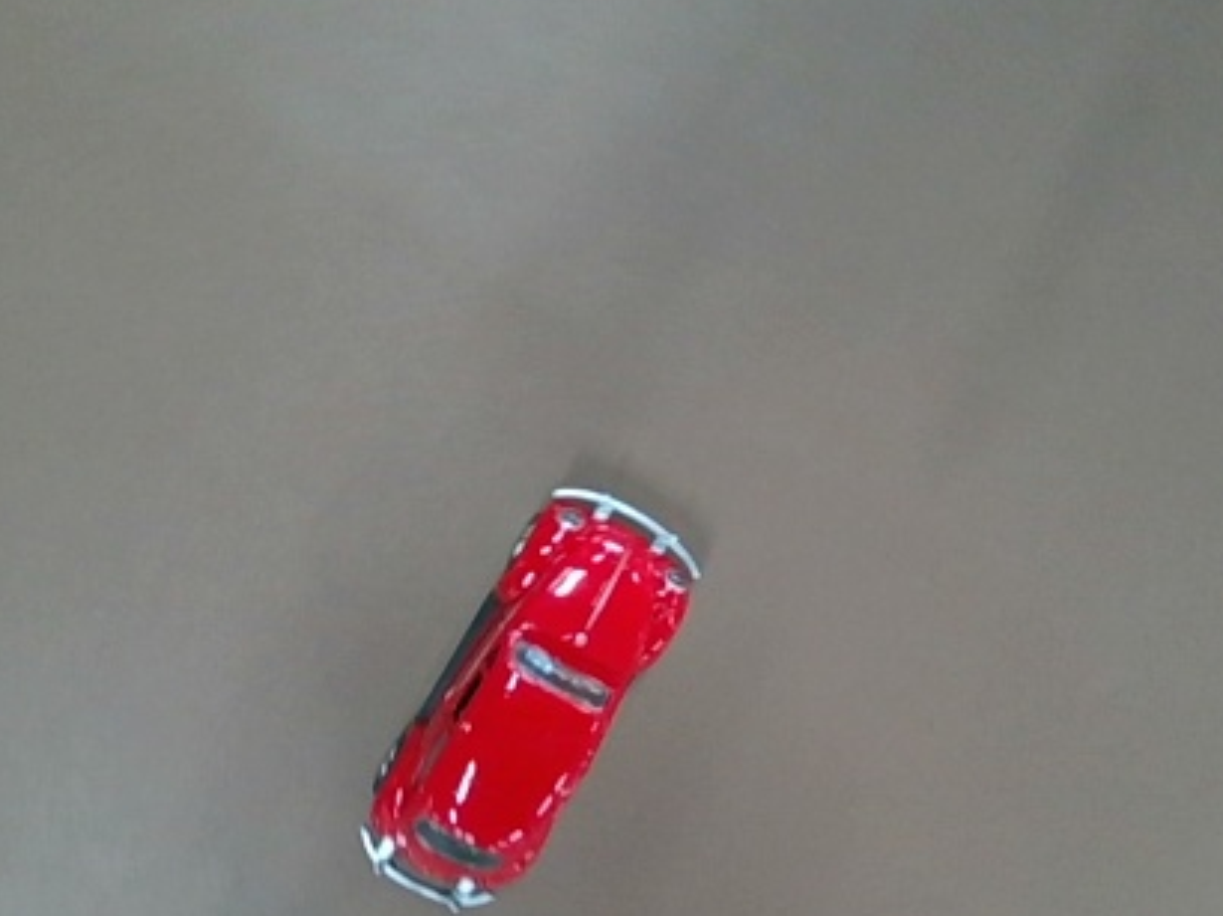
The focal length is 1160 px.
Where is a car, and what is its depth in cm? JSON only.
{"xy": [532, 696], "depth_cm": 28.0}
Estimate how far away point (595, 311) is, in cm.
29.1
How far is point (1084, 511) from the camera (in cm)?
31.4
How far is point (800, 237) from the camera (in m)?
0.291
